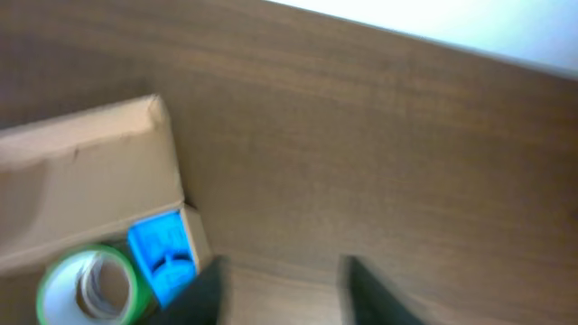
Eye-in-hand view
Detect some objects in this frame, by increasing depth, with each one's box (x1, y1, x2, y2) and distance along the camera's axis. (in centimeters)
green tape roll: [36, 246, 152, 325]; 28.9 cm
blue plastic case: [127, 210, 197, 309]; 29.4 cm
cardboard box: [0, 95, 210, 274]; 31.0 cm

